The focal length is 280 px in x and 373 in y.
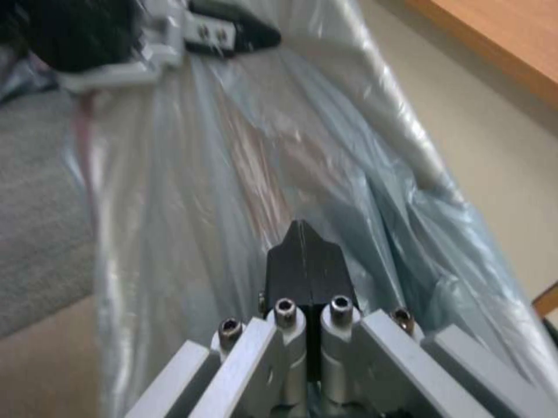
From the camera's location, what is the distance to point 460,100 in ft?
1.02

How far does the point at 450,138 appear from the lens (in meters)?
0.33

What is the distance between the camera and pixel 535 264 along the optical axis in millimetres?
292

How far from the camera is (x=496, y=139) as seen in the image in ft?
0.96

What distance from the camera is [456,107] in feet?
1.04

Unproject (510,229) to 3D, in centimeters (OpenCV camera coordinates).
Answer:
(24.8, 1.6, 30.3)

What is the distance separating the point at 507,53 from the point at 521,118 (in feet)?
0.16

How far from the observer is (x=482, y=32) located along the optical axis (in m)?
0.27

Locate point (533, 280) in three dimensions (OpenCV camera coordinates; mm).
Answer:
(266, 55, 296)

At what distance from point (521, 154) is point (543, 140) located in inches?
0.81

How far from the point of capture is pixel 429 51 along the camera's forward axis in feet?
1.06

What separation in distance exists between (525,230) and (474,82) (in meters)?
0.13

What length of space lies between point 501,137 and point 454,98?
0.06 meters

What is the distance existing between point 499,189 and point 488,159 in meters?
0.03

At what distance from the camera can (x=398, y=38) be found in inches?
13.88

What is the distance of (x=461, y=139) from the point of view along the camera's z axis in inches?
12.67

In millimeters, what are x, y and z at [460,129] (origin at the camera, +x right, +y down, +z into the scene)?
(204, -69, 320)
